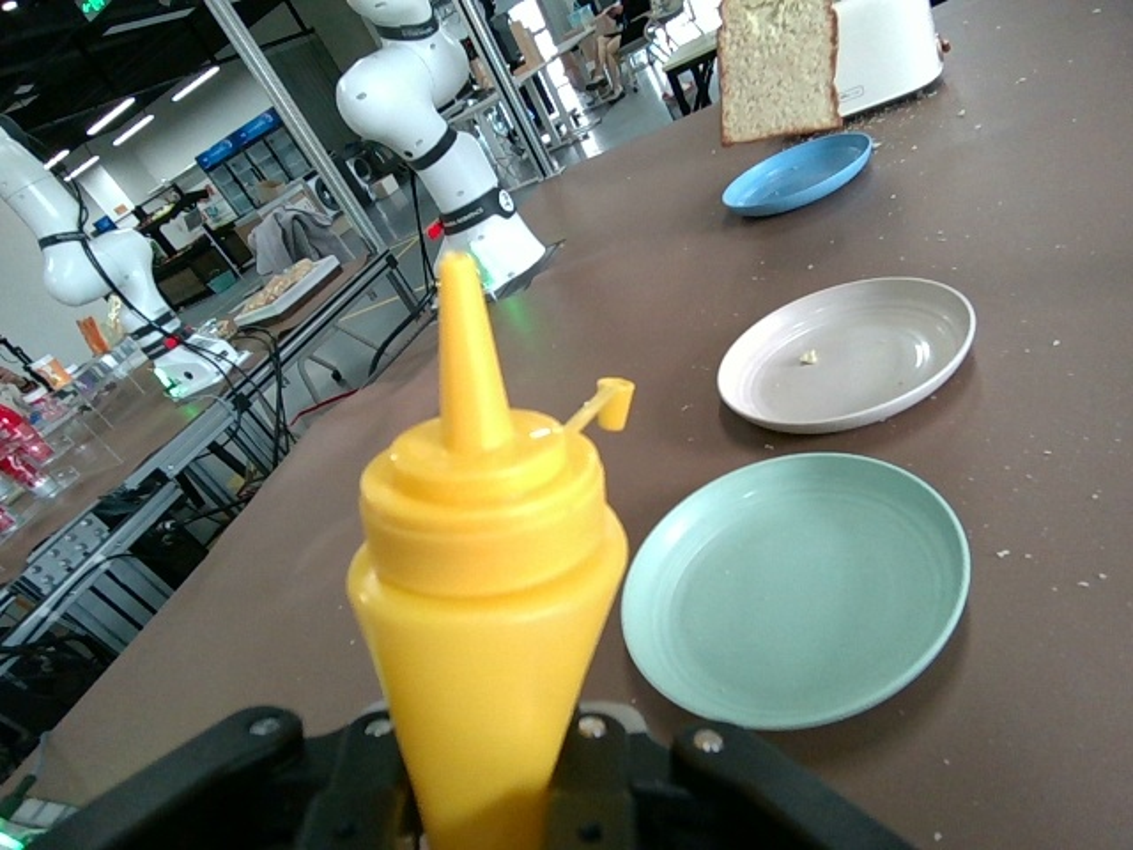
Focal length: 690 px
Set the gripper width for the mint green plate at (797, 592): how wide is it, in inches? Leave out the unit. 7.7
